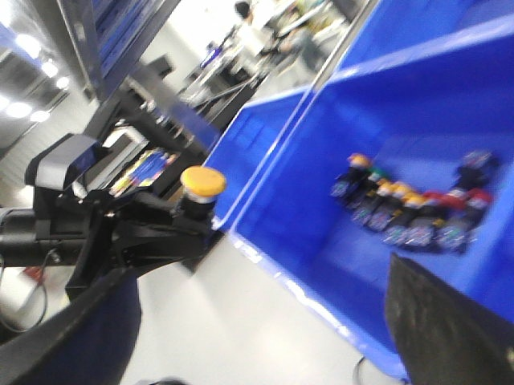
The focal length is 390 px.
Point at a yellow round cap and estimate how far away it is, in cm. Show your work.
Pixel: (206, 182)
Edges: (181, 181), (226, 181)
Apparent size = 226 - 181 = 45 px
True size ≈ 3.7 cm
Depth = focal length * true size / apparent size = 390 * 3.7 / 45 = 32.1 cm
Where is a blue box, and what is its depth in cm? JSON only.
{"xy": [242, 154], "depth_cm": 112.1}
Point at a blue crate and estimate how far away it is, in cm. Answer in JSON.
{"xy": [427, 103], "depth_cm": 55.3}
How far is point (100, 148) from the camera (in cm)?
38.2
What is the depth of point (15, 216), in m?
0.35
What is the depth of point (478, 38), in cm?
40.2
